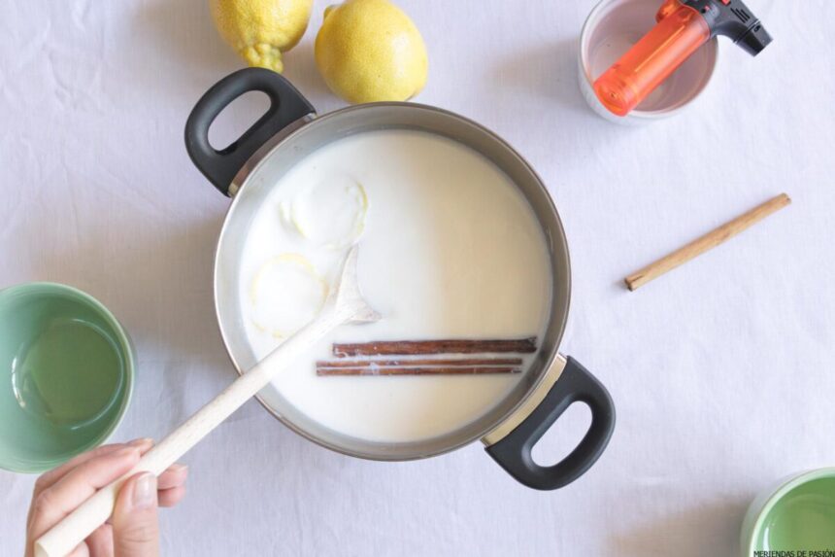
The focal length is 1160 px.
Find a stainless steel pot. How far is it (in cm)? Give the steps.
Pixel: (311, 135)
Endpoints: (209, 91), (593, 462)
Apparent size = √((593 − 209)² + (462 − 91)²) = 534 px
Real size ≈ 30.8 cm
Depth = focal length × real size ÷ apparent size = 1160 × 30.8 ÷ 534 = 66.9 cm
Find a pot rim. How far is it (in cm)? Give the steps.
Pixel: (337, 113)
Endpoints: (273, 136), (515, 413)
Apparent size = √((515 − 273)² + (413 − 136)²) = 368 px
Real size ≈ 21.0 cm
Depth = focal length × real size ÷ apparent size = 1160 × 21.0 ÷ 368 = 66.2 cm
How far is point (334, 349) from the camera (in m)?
0.696
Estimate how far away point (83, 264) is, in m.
0.727
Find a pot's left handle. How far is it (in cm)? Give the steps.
Pixel: (252, 136)
Endpoints: (194, 164), (286, 79)
Apparent size = √((286 − 194)² + (164 − 79)²) = 125 px
Real size ≈ 7.2 cm
Depth = focal length × real size ÷ apparent size = 1160 × 7.2 ÷ 125 = 66.8 cm
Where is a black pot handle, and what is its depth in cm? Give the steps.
Pixel: (546, 418)
Endpoints: (517, 479), (601, 384)
Apparent size = √((601 − 517)² + (479 − 384)²) = 127 px
Real size ≈ 7.2 cm
Depth = focal length × real size ÷ apparent size = 1160 × 7.2 ÷ 127 = 65.8 cm
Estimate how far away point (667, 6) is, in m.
0.693
